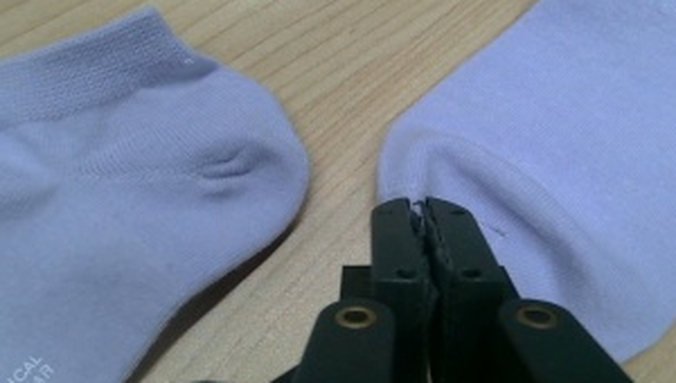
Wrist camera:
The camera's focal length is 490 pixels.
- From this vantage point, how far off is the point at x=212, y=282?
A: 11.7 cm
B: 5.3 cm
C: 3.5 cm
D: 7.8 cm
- A
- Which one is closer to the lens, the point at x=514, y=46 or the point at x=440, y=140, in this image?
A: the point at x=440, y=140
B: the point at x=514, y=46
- A
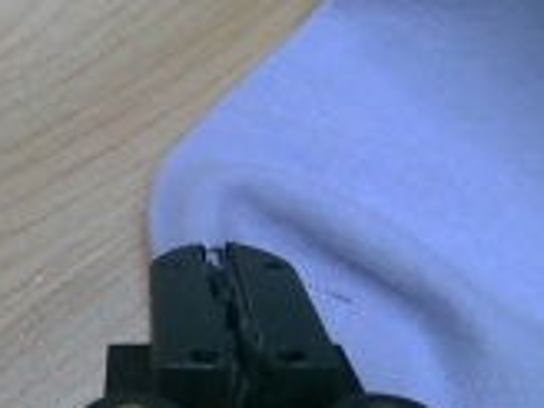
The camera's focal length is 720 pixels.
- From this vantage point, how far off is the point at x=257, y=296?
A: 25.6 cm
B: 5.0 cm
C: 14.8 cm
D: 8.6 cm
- D
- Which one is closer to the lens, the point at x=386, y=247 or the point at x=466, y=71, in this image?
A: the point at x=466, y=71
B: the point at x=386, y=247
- B
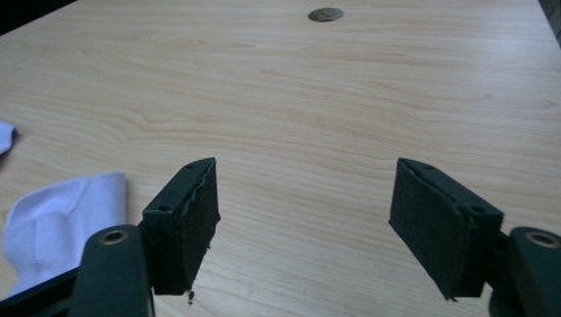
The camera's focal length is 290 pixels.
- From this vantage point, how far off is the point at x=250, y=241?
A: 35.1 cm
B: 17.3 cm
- B
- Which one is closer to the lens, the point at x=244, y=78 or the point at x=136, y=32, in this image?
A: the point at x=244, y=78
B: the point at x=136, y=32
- A
